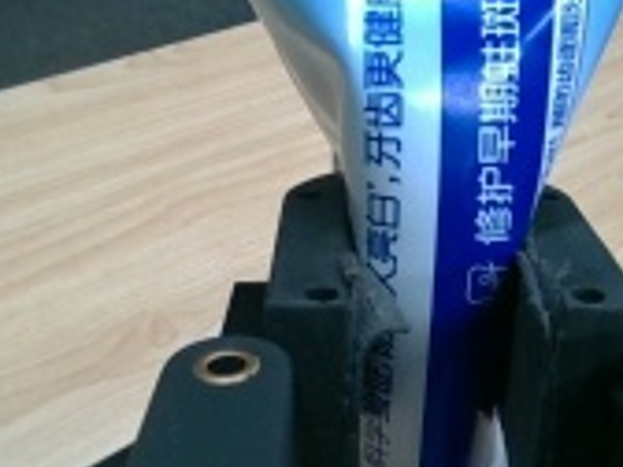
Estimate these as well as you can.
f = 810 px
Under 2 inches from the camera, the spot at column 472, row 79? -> No
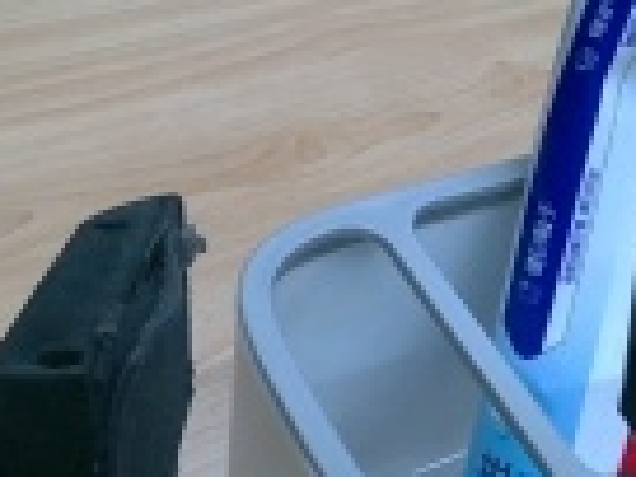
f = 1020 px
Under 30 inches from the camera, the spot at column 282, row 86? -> Yes
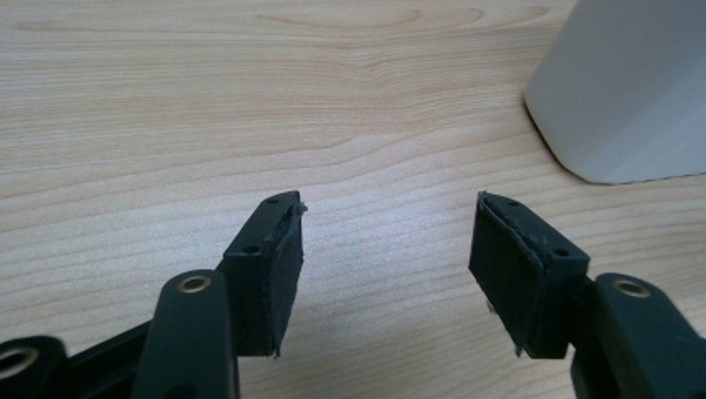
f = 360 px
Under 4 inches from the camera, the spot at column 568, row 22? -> No
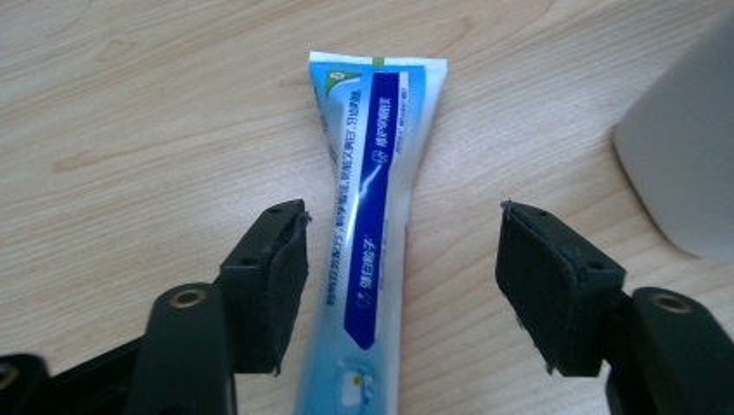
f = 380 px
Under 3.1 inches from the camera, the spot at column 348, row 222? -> No
